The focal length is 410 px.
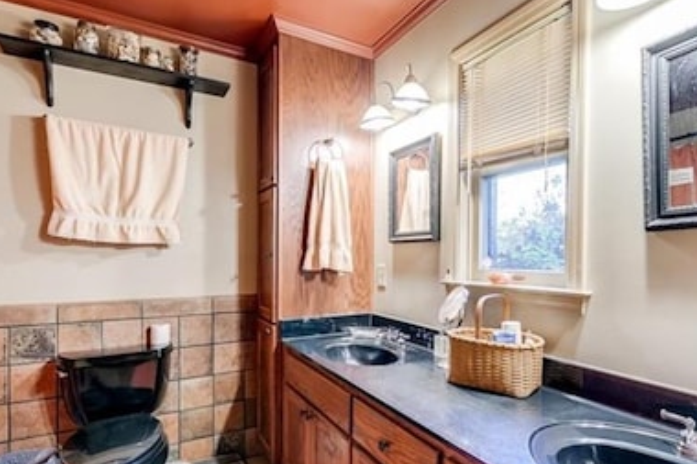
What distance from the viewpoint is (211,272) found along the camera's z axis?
2364 millimetres

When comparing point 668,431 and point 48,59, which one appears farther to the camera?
point 48,59

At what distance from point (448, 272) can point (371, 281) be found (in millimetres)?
643

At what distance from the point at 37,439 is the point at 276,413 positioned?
3.62 feet

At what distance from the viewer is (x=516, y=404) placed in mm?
1151

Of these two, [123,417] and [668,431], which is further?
[123,417]

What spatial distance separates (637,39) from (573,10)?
26 cm

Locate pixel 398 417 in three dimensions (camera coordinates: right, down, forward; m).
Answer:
(0.15, 0.54, 1.12)

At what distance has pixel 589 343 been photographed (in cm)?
120

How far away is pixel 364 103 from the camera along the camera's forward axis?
243 cm

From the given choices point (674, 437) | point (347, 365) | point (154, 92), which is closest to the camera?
point (674, 437)

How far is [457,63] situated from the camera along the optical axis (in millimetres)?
1806

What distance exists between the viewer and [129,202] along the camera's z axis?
2.16 m

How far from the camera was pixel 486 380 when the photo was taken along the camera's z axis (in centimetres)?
124

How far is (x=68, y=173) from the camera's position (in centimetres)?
204

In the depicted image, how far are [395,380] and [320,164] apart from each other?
1214 mm

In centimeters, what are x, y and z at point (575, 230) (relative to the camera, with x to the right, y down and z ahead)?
(73, 0, 126)

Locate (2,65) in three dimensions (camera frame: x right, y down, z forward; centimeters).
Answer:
(-159, -76, 204)

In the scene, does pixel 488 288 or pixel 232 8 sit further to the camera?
pixel 232 8

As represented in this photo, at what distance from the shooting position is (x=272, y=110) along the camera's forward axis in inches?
88.8

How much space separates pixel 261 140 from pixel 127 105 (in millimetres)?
690

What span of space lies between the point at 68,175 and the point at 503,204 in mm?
2009

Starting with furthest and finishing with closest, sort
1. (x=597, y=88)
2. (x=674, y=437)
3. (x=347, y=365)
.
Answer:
(x=347, y=365) → (x=597, y=88) → (x=674, y=437)
